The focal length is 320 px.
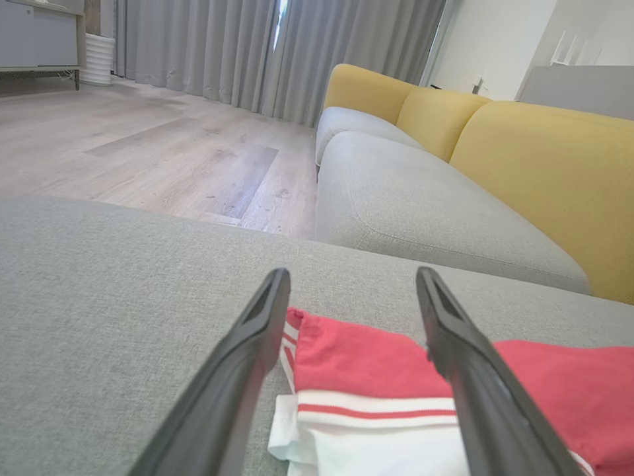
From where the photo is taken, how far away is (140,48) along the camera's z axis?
3.242 metres

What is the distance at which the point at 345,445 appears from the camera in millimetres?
143

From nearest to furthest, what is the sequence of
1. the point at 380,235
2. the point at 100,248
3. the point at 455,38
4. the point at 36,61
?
the point at 100,248 < the point at 380,235 < the point at 36,61 < the point at 455,38

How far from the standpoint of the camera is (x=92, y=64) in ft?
8.599

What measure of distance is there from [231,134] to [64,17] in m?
1.199

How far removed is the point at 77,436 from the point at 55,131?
6.228 ft

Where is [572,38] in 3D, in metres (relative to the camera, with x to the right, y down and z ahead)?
(1.255, -0.989, 1.459)

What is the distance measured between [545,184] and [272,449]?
1040 mm

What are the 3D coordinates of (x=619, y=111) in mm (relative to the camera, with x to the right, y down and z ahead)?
(1060, -450, 1015)

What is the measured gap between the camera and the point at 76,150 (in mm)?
1440

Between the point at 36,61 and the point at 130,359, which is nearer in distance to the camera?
the point at 130,359

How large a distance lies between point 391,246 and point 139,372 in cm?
44.3

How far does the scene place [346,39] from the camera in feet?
10.482

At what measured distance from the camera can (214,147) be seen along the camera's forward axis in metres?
1.963

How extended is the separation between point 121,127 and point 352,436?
2.154 metres

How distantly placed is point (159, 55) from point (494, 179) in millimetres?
3403

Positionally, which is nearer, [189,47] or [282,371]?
[282,371]

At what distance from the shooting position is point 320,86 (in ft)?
11.063

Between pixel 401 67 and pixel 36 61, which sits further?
pixel 401 67

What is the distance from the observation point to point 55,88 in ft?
7.546

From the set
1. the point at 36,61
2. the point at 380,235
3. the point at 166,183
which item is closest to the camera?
the point at 380,235

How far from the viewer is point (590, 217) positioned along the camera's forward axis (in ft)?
2.317

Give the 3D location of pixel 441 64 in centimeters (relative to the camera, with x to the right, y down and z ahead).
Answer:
(111.1, -155.6, 282.8)
